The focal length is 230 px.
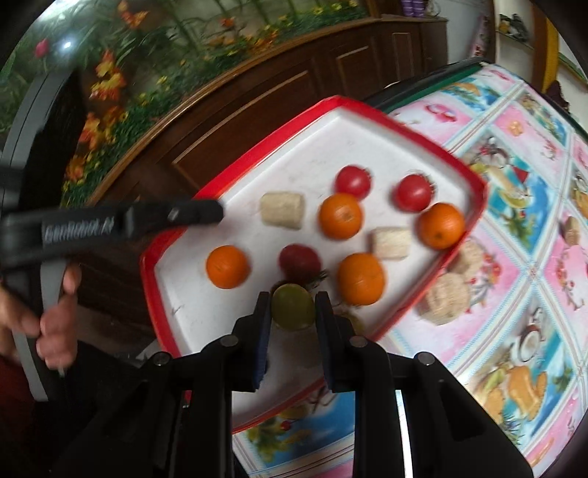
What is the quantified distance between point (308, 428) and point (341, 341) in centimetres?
10.5

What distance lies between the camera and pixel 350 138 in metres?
0.220

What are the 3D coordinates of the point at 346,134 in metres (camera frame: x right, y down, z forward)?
(0.060, -0.119, 0.225)

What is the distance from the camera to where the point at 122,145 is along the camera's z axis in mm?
573

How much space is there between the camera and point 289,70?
70.6 centimetres

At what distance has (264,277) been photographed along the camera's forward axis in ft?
0.592

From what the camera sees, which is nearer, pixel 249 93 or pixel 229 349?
pixel 229 349

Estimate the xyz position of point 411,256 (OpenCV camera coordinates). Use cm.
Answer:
(9.0, 1.1, 15.3)

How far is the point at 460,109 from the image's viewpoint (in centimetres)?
19.6

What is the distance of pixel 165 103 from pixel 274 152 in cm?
67.5

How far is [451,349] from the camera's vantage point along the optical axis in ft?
0.387

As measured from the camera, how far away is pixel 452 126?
19.2 centimetres

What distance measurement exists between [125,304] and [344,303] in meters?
1.156

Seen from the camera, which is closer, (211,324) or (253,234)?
(211,324)

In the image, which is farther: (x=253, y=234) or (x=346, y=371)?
(x=253, y=234)

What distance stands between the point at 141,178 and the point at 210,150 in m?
0.286

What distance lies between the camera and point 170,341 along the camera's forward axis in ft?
0.518

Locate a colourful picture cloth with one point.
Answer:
(522,206)

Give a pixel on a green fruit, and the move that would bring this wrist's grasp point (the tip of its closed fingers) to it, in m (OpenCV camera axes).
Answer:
[293,306], offset (0.000, -0.004, -0.018)
